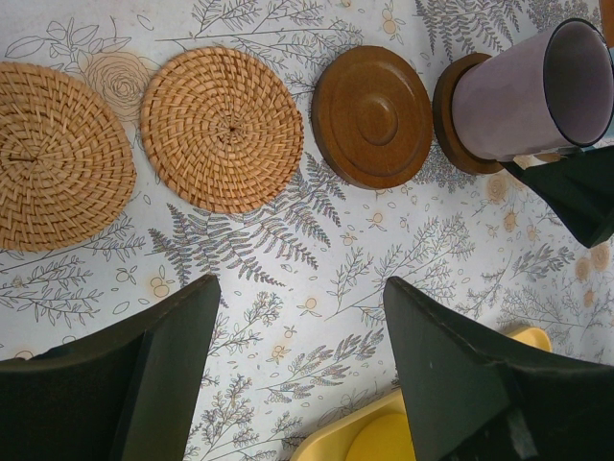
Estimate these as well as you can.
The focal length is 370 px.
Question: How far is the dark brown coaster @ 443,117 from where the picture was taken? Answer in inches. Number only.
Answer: 12

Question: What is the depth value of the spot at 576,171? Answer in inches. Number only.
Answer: 10

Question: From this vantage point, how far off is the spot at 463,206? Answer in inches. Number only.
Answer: 14

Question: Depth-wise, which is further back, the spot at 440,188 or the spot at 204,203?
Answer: spot at 440,188

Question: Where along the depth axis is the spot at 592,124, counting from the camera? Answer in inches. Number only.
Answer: 11

